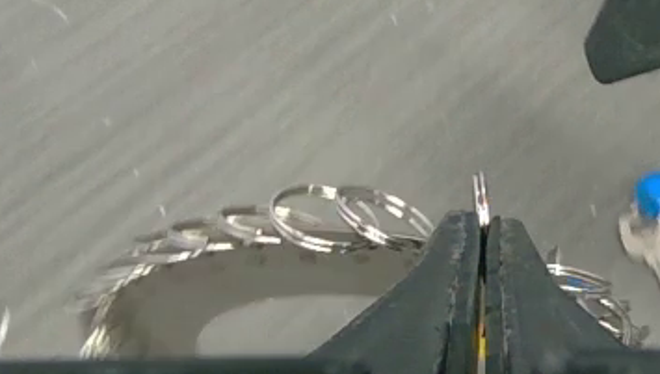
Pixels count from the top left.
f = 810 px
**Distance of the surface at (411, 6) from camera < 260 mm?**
No

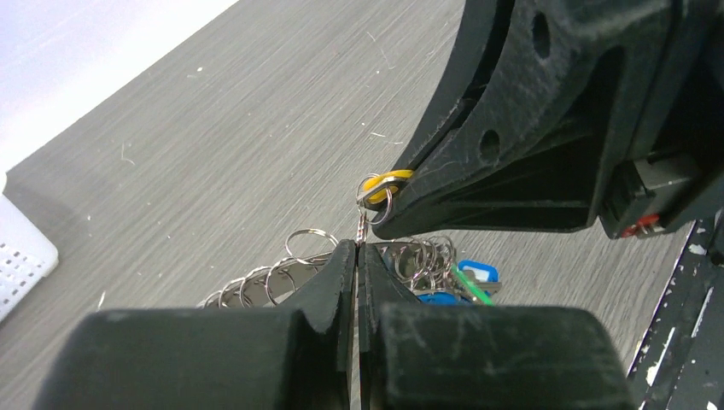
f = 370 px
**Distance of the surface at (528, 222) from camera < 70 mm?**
No

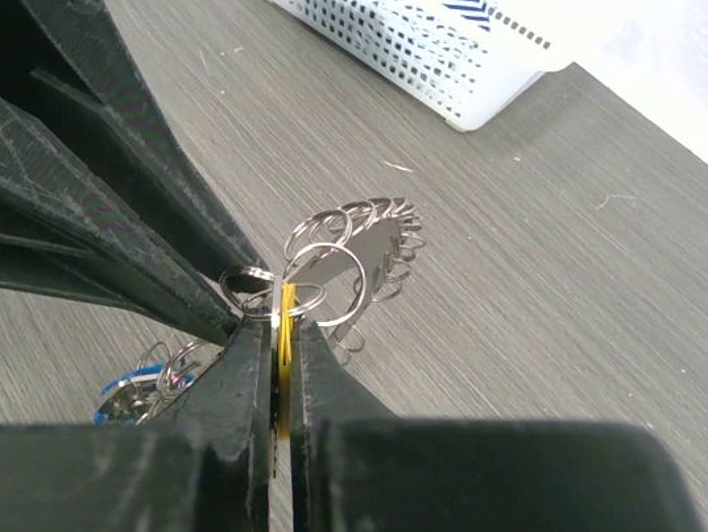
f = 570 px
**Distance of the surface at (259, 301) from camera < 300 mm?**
Yes

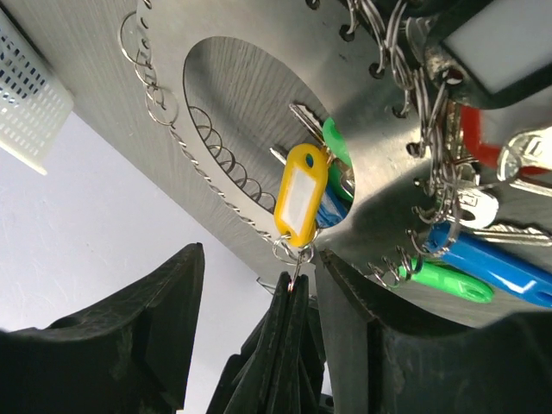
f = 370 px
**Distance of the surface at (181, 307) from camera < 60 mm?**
No

